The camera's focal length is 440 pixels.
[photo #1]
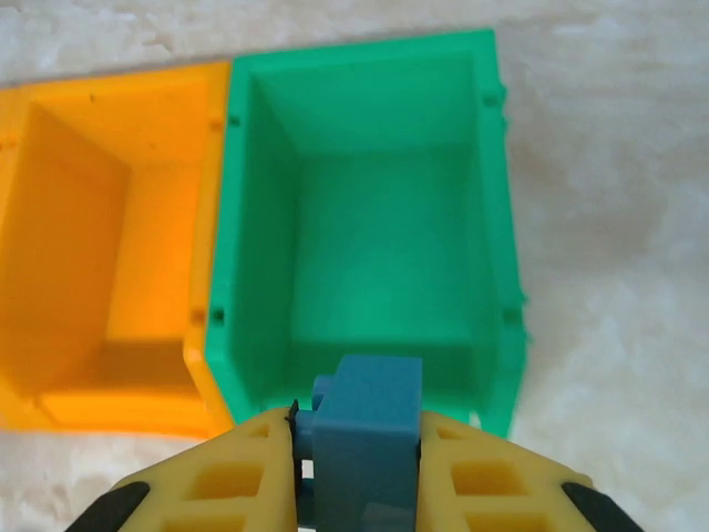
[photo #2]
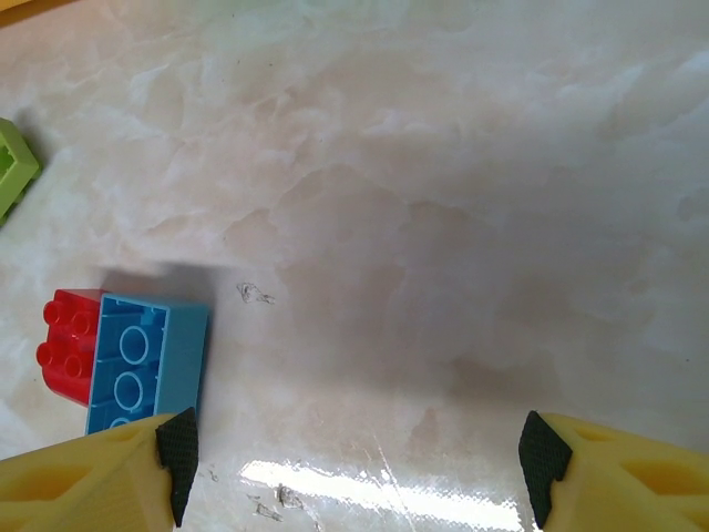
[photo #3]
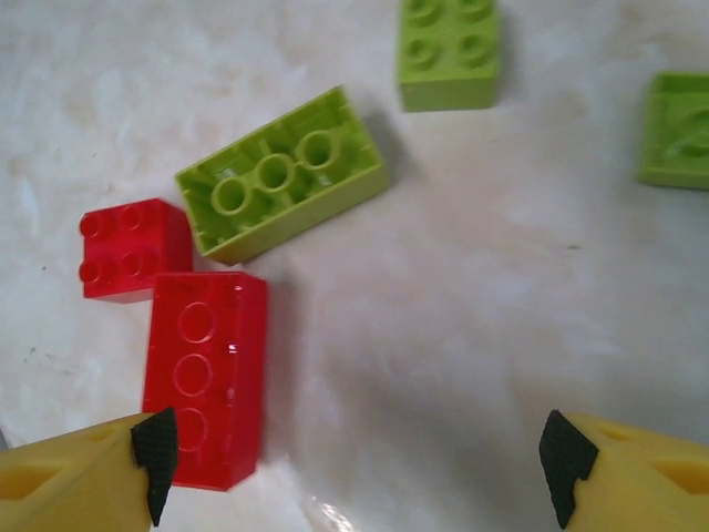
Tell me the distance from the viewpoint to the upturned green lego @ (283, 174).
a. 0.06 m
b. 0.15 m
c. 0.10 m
b
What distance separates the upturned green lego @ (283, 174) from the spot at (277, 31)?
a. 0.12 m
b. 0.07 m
b
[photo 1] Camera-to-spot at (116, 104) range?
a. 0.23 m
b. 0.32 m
a
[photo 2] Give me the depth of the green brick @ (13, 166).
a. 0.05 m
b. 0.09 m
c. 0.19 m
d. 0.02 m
c
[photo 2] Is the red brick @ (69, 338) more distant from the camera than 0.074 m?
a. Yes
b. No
a
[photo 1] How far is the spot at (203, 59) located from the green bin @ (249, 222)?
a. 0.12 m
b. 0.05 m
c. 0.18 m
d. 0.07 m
c
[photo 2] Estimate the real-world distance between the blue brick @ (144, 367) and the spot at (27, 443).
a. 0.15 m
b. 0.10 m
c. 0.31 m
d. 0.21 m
b
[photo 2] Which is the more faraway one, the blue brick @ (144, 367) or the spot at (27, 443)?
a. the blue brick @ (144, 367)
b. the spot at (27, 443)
b
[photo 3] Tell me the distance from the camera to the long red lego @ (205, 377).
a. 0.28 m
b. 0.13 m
b
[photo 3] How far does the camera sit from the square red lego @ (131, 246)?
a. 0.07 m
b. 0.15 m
b
